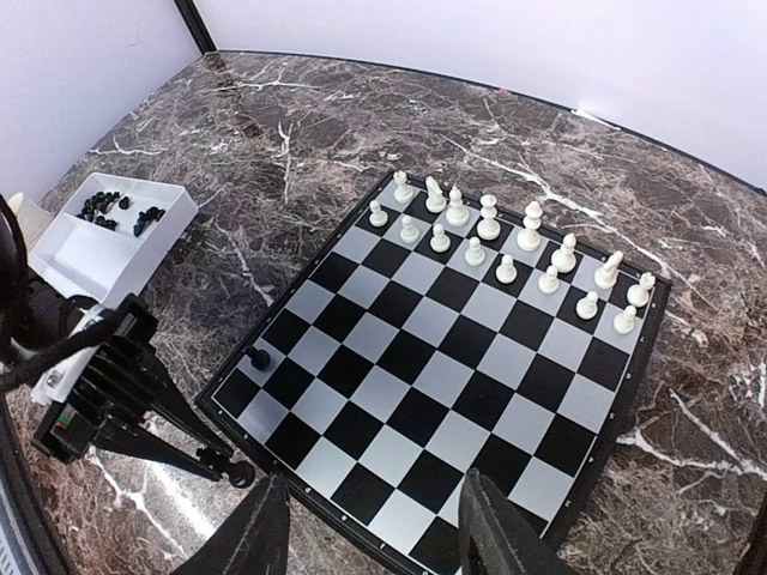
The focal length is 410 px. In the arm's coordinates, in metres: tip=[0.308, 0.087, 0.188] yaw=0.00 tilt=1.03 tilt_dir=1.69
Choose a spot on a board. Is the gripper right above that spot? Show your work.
Board: pixel (420, 370)
Going straight down, the gripper lands at: (424, 513)
Offset right in the picture ≈ 0.001 m
Offset up in the picture ≈ 0.097 m
Picture right, in the arm's axes = (cos(yaw), sin(yaw)) = (cos(0.00), sin(0.00)) = (1.000, 0.000)
Picture up, in the arm's axes = (-sin(yaw), cos(yaw)) = (0.000, 1.000)
Move = offset right · picture right + offset up · picture up = 0.001 · (1.000, 0.000) + 0.097 · (0.000, 1.000) = (0.001, 0.097) m
Goal = tip + move = (0.308, 0.087) + (0.001, 0.097) = (0.309, 0.184) m
Distance to move = √(0.001² + 0.097²) = 0.097 m
Lined up (within 0.02 m)? 0.097 ≥ 0.02, so no
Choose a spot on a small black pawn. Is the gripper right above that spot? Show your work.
Small black pawn: pixel (259, 356)
Going straight down, the gripper lands at: (424, 513)
Offset right in the picture ≈ -0.120 m
Offset up in the picture ≈ 0.115 m
Picture right, in the arm's axes = (cos(yaw), sin(yaw)) = (cos(0.00), sin(0.00)) = (1.000, 0.000)
Picture up, in the arm's axes = (-sin(yaw), cos(yaw)) = (0.000, 1.000)
Move = offset right · picture right + offset up · picture up = -0.120 · (1.000, 0.000) + 0.115 · (0.000, 1.000) = (-0.120, 0.115) m
Goal = tip + move = (0.308, 0.087) + (-0.120, 0.115) = (0.188, 0.202) m
Distance to move = √((-0.120)² + 0.115²) = 0.166 m
Lined up (within 0.02 m)? 0.166 ≥ 0.02, so no
